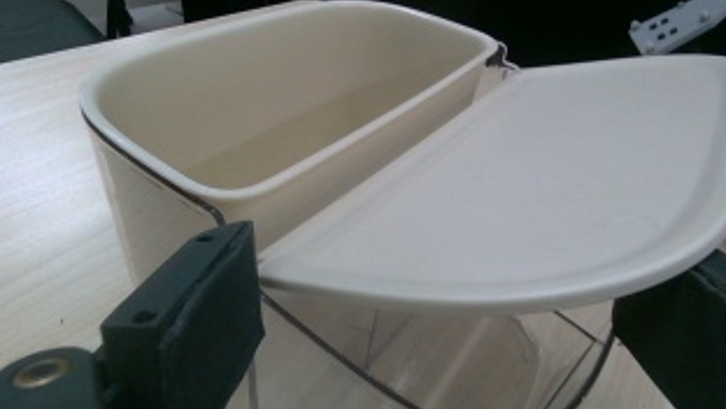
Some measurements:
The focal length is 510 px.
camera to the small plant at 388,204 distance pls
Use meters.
I can't see the small plant here.
How long would a straight line from the point at 573,391 to the cream liner at 280,68 be? Use meters.
Around 0.204 m
Along the viewing direction, how far away is the point at 392,115? Use meters.
Around 0.145 m
